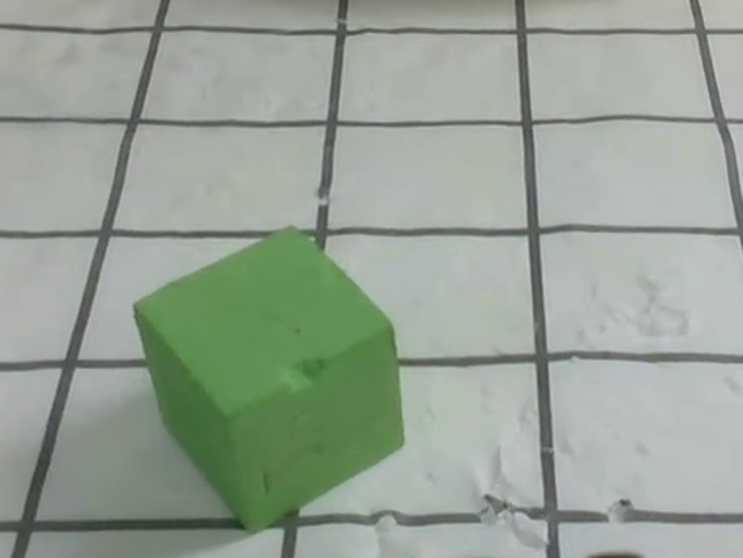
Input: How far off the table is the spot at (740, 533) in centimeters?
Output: 0.0 cm
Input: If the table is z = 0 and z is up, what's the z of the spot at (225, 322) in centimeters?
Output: 3.5 cm
